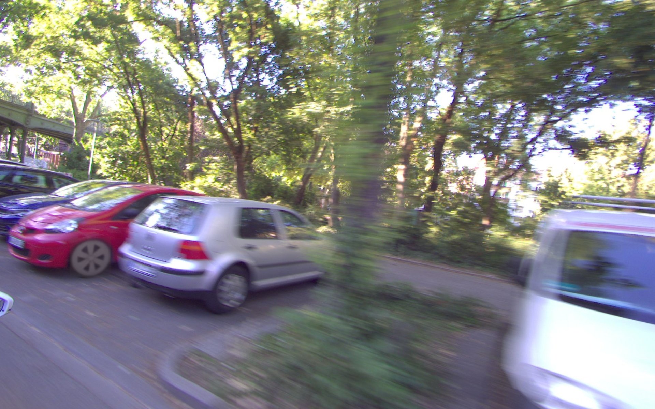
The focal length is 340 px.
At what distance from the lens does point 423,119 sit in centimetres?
250

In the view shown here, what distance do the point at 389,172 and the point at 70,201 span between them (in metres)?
6.15

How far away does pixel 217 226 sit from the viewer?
13.7ft

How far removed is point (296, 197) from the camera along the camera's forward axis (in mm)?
25382

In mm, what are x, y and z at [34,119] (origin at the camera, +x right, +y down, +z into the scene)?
(-30237, -9351, 34617)

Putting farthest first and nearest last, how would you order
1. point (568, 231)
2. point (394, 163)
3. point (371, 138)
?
point (568, 231)
point (371, 138)
point (394, 163)

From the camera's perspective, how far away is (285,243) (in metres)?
5.14

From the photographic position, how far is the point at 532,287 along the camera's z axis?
2.65 metres

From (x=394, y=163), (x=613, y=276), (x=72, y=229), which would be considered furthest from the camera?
(x=72, y=229)

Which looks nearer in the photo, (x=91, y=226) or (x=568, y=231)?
(x=568, y=231)

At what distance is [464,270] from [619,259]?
252 inches

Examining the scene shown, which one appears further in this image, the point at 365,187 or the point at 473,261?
the point at 473,261

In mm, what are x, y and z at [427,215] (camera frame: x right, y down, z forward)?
(3553, 66, 12170)

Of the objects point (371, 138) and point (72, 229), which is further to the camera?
point (72, 229)

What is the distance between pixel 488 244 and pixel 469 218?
2800 mm

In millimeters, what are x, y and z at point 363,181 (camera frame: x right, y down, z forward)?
(269, -241, 2618)

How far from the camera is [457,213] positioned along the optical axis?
1189 cm

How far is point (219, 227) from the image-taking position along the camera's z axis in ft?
13.7

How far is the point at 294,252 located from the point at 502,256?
675 centimetres

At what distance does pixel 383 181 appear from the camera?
278cm

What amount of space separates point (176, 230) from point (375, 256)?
2.61m

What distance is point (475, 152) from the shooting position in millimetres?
12974

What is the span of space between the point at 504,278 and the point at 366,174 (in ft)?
25.8
